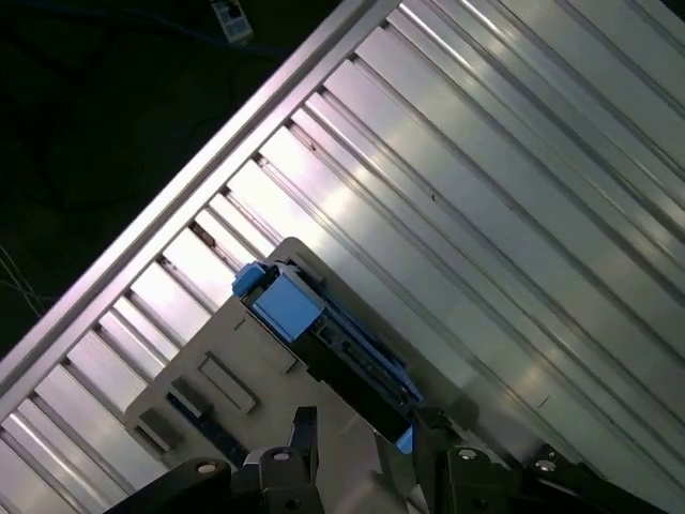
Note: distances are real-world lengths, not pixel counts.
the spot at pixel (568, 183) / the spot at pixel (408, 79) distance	16cm.
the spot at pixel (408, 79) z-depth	36cm.
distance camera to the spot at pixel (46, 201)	120cm.
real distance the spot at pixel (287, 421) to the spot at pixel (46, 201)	120cm.
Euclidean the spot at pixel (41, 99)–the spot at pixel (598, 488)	152cm.
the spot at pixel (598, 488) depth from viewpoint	10cm.
